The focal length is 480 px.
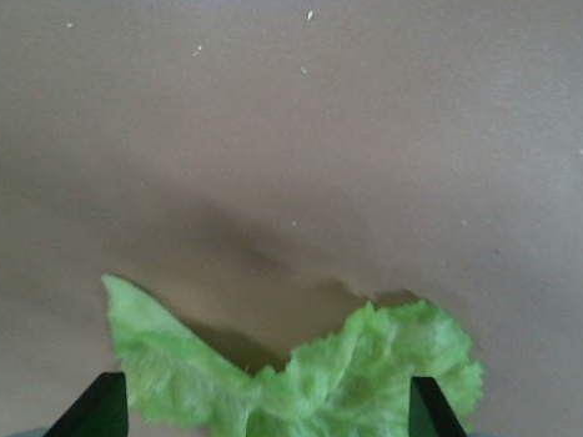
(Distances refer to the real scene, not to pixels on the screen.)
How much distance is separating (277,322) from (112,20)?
127mm

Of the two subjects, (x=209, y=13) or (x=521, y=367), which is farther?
(x=521, y=367)

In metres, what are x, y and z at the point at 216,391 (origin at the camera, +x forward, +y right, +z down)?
(0.199, -0.030, 0.070)

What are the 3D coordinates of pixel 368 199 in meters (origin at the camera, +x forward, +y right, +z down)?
(0.182, 0.029, -0.007)

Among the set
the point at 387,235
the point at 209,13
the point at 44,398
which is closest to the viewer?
the point at 209,13

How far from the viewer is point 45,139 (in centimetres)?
17.5

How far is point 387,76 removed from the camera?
6.62 inches

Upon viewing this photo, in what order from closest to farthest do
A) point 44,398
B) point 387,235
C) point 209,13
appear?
point 209,13, point 387,235, point 44,398

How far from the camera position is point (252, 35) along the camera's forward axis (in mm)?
164

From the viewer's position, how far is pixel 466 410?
0.678 feet

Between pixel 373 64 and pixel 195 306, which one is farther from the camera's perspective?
pixel 195 306

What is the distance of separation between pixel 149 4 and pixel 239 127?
0.050 meters

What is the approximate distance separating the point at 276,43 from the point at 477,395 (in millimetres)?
166

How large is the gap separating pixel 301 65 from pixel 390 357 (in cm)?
11.7

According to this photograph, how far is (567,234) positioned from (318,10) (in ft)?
0.418

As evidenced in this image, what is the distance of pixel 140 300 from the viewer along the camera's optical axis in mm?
192

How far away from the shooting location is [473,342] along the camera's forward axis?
0.200 meters

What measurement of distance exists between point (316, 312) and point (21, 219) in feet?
0.391

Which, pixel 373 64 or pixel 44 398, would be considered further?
pixel 44 398

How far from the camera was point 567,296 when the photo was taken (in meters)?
0.194

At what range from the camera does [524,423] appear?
0.214m

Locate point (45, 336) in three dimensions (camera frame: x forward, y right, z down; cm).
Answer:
(20.0, -10.1, 4.8)

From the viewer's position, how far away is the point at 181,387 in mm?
199
